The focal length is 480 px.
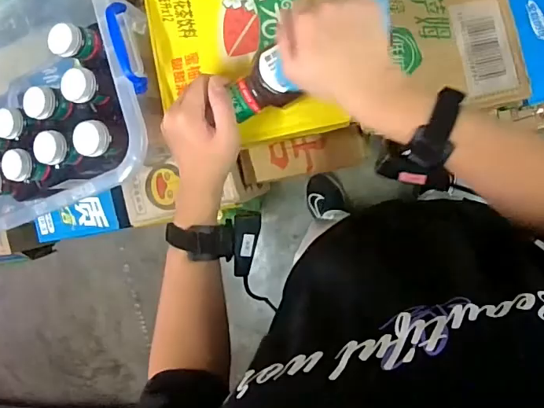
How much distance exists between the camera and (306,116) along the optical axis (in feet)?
1.66

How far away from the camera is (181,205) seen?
49.2 centimetres

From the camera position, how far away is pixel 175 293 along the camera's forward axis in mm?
483

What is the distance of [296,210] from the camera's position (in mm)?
1429

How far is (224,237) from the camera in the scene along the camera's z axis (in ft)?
1.66

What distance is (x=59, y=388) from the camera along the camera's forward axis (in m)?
1.59

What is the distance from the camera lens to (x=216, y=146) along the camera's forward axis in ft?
1.51

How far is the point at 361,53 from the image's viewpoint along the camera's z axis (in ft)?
1.26
